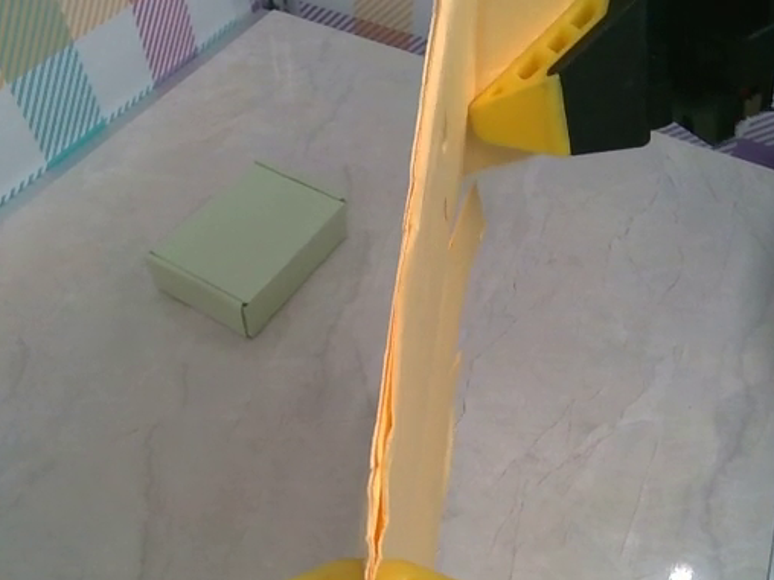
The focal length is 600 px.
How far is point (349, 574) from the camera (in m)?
0.083
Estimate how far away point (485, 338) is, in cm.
50.9
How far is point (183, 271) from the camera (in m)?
0.484
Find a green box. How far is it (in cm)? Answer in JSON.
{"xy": [236, 259], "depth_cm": 49.3}
